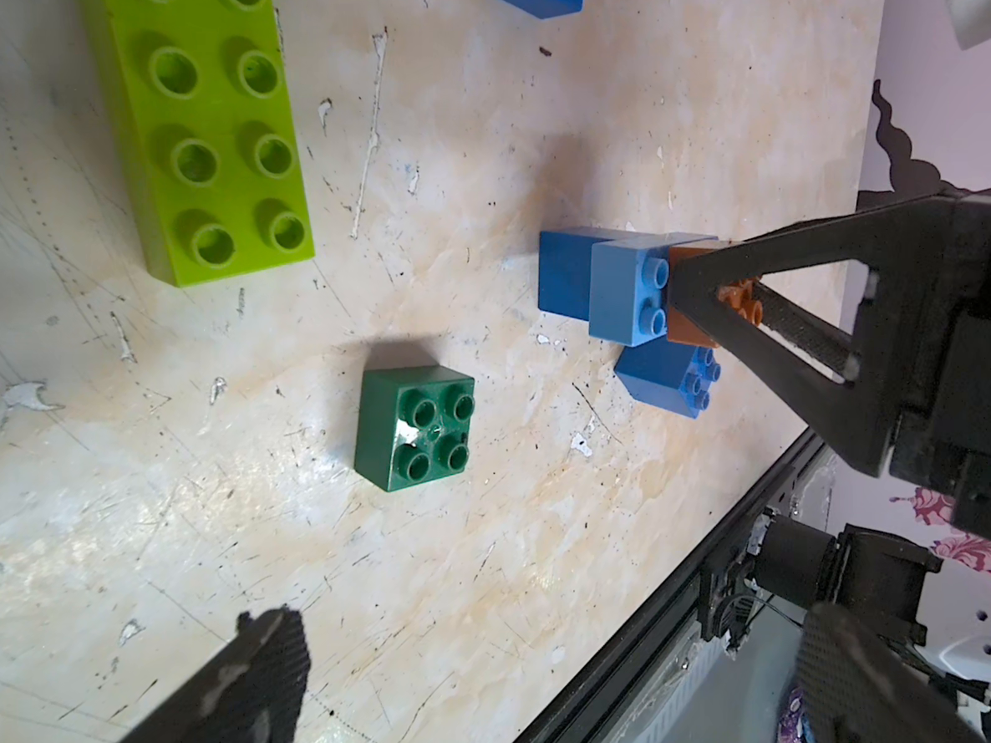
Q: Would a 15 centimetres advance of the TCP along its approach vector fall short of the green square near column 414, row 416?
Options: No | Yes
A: No
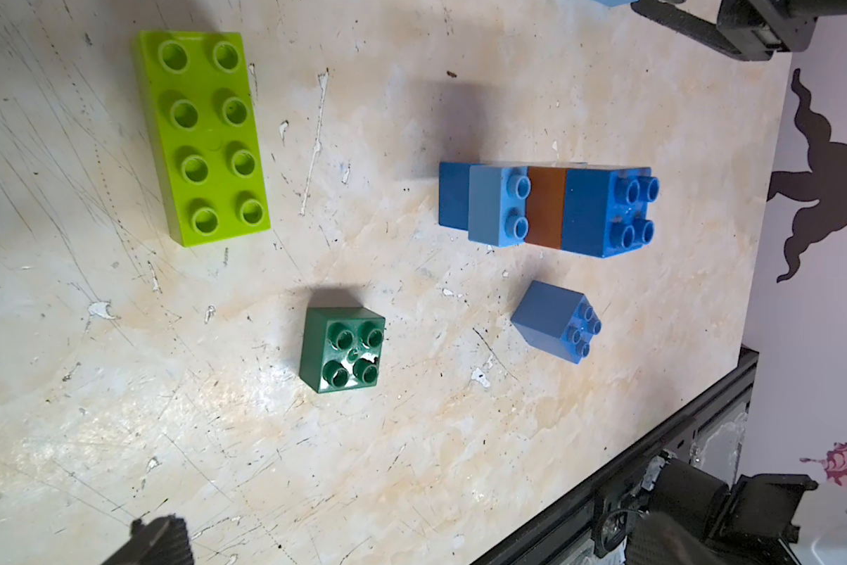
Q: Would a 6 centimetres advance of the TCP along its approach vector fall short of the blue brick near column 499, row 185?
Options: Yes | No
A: Yes
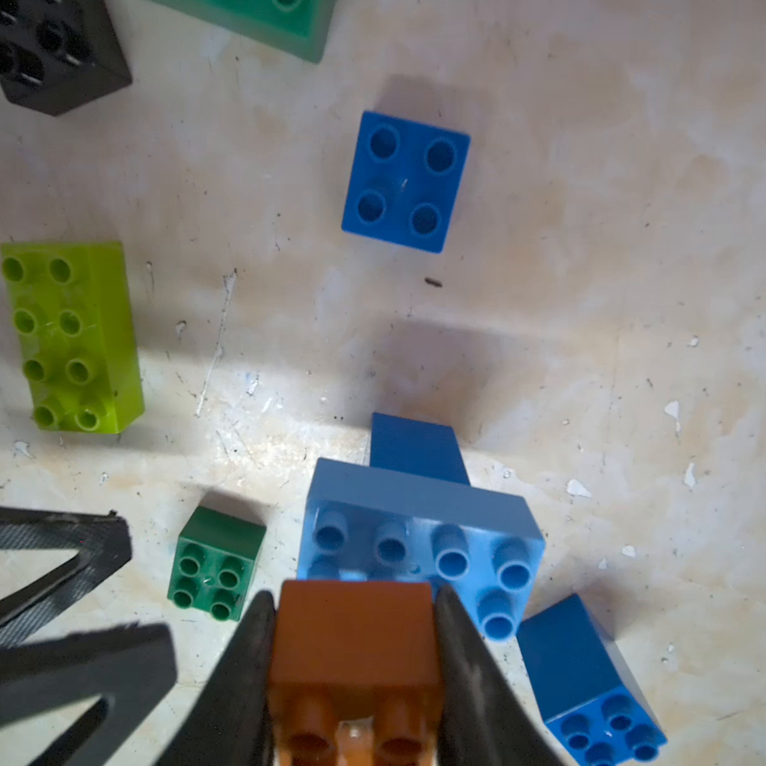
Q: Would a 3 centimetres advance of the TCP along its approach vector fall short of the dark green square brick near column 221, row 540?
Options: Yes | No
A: Yes
